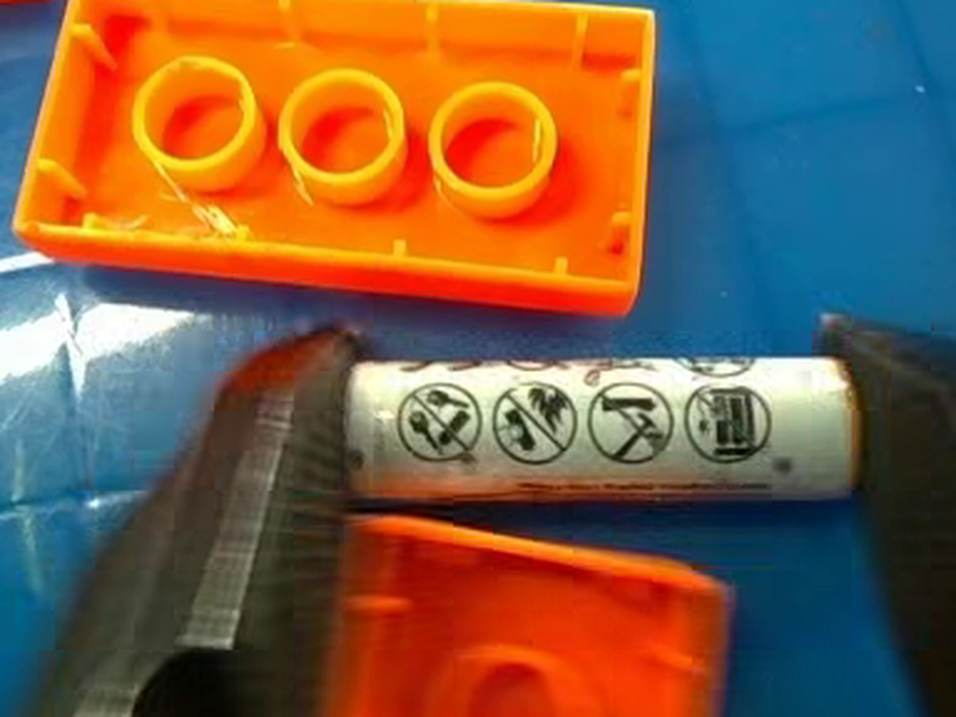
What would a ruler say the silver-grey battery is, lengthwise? 1.9 in
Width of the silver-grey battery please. 0.5 in
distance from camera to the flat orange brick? 4.5 in
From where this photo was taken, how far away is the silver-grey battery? 3.8 in
